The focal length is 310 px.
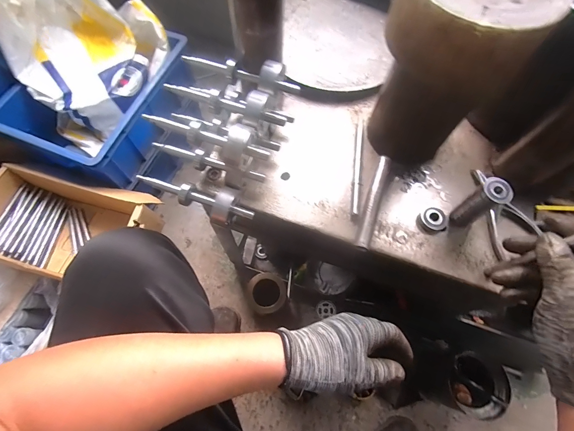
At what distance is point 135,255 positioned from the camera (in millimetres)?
329

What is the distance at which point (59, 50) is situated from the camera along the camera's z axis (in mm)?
723

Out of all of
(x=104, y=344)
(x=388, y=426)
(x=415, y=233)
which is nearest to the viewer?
(x=104, y=344)

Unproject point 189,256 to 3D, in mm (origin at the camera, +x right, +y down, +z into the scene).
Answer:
(-268, 111, 848)

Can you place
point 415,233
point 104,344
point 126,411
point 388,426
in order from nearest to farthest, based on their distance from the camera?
point 126,411 → point 104,344 → point 415,233 → point 388,426

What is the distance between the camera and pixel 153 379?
0.919 feet

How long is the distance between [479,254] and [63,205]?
88.1 centimetres

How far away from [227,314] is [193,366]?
46.7 centimetres

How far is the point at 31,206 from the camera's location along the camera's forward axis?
2.424ft

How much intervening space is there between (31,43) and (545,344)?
3.321ft

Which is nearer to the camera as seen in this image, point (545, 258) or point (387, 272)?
point (545, 258)

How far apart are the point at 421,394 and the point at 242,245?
0.56 m

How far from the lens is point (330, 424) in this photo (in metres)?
0.70

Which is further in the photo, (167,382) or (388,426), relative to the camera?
(388,426)

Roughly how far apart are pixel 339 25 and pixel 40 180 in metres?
0.75

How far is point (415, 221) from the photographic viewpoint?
0.42 meters

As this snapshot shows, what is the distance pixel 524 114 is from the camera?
0.41 m

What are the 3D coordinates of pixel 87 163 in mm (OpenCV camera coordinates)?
(-393, -103, 607)

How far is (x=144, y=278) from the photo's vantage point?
1.101ft

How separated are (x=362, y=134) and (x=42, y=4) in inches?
29.68

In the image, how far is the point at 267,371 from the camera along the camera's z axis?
11.91 inches

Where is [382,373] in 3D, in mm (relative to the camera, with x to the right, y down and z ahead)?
(101, 167, 326)

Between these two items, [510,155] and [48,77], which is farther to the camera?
[48,77]
